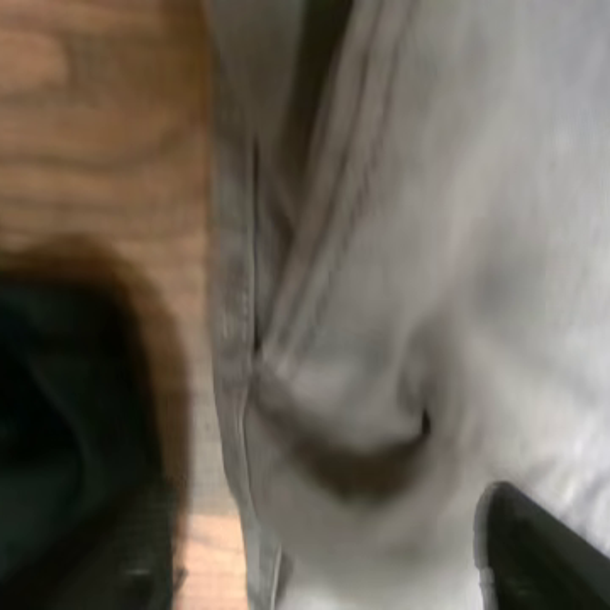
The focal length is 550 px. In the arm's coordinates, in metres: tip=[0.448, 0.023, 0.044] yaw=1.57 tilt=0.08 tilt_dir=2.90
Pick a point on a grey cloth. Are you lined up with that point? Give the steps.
Grey cloth: at (553, 312)
Going straight down, the gripper lands at: (324, 379)
Error right in the image ≈ 0.055 m
Error up in the image ≈ 0.017 m
Image right, in the arm's axes = (cos(yaw), sin(yaw)) = (cos(1.57), sin(1.57)) = (0.001, 1.000)
Image up, in the arm's axes = (-sin(yaw), cos(yaw)) = (-1.000, 0.001)
Move = error right · image right + error up · image up = 0.055 · (0.001, 1.000) + 0.017 · (-1.000, 0.001) = (-0.017, 0.055) m
Target = tip + move = (0.448, 0.023) + (-0.017, 0.055) = (0.431, 0.078) m
Length of the move = √((-0.017)² + 0.055²) = 0.058 m
Lined up (within 0.02 m)? 0.058 ≥ 0.02, so no
